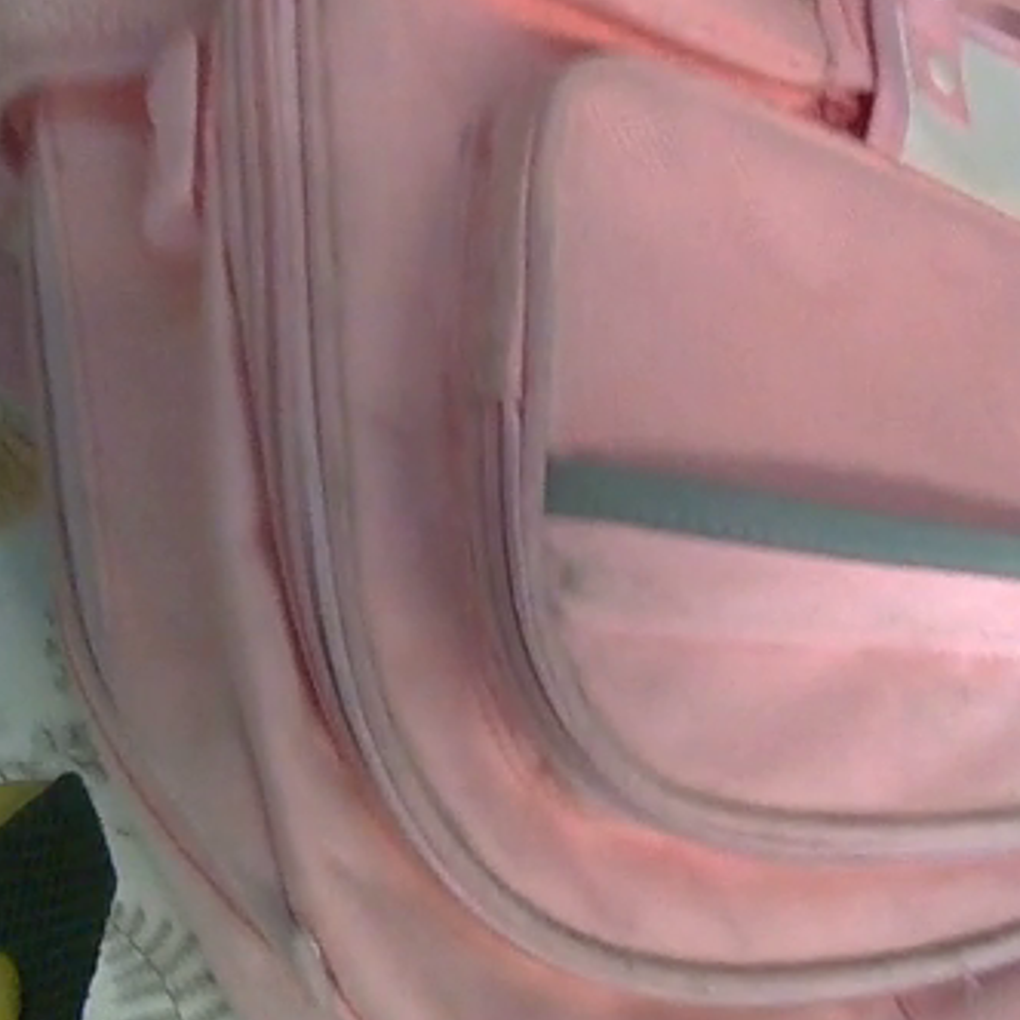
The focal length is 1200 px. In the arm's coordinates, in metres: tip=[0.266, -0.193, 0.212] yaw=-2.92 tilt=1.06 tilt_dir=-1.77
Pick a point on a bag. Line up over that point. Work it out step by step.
Bag: at (720, 456)
Where the gripper would land: (101, 937)
Error right in the picture: about 0.063 m
Error up in the picture: about 0.075 m
Picture right, in the arm's axes = (cos(yaw), sin(yaw)) = (cos(-2.92), sin(-2.92)) = (-0.976, -0.220)
Picture up, in the arm's axes = (-sin(yaw), cos(yaw)) = (0.220, -0.976)
Move = error right * picture right + error up * picture up = 0.063 * (-0.976, -0.220) + 0.075 * (0.220, -0.976) = (-0.045, -0.087) m
New position = tip + move = (0.266, -0.193) + (-0.045, -0.087) = (0.221, -0.280) m
Distance to move = sqrt((-0.045)^2 + (-0.087)^2) = 0.098 m
Lined up before the move (within 0.02 m)? 0.098 >= 0.02, so no
